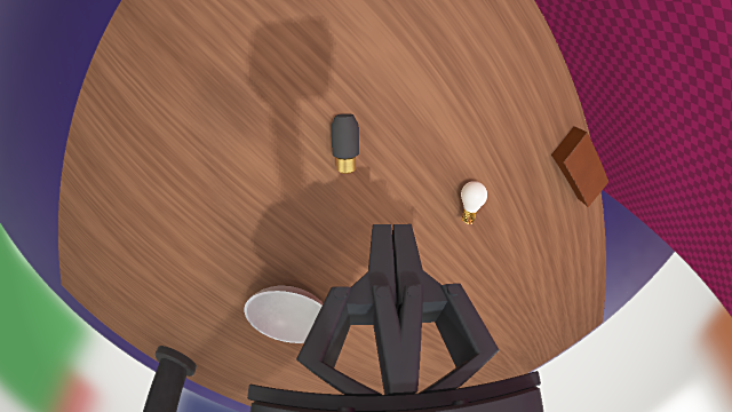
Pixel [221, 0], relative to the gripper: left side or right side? left
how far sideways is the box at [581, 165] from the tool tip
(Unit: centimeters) right: 19.3cm
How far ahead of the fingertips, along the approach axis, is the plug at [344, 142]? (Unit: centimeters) around 7.7cm
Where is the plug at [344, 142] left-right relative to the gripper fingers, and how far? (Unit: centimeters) left: 2.6cm
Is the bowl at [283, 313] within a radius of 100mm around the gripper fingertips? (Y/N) N
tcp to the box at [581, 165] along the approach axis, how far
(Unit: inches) around 3.4in
